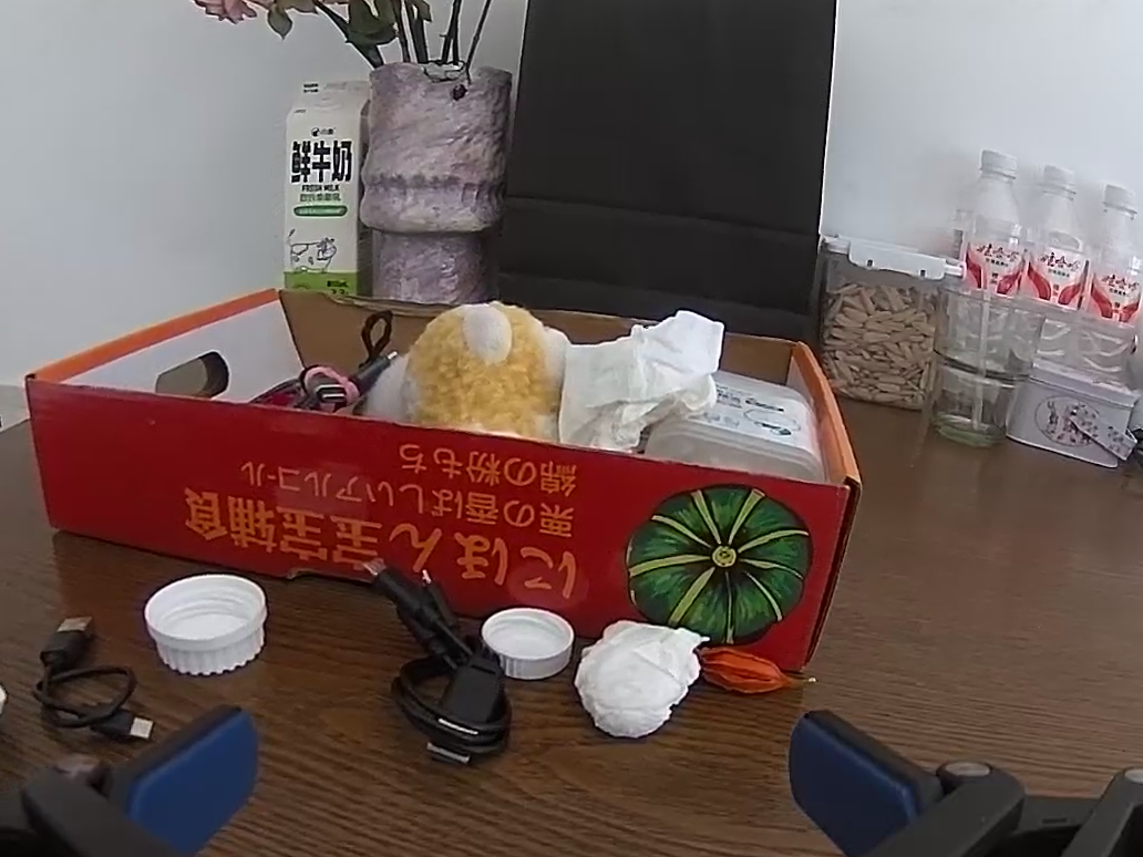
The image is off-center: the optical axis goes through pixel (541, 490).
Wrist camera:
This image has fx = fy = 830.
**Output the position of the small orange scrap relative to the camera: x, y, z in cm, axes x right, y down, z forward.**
(6.6, 4.8, 26.0)

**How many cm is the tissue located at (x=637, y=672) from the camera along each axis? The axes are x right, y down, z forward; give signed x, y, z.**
(3.3, 4.5, 24.0)

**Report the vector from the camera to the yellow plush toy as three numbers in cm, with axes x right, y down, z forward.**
(-1.5, -5.5, 29.4)

